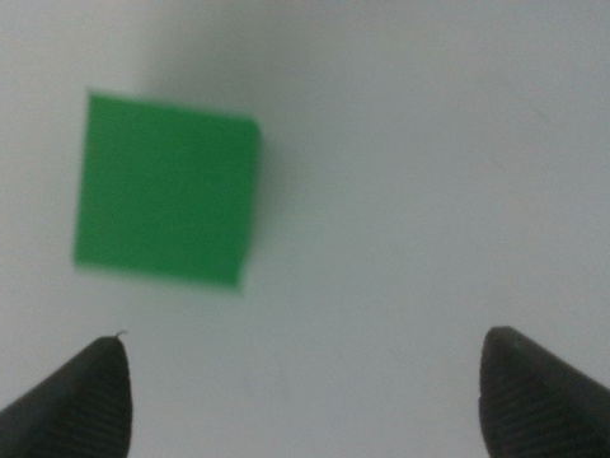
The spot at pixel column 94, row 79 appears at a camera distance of 21.2cm.
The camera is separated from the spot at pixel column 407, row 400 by 22.5cm.
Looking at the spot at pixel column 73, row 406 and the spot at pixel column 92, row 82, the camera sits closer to the spot at pixel column 73, row 406.
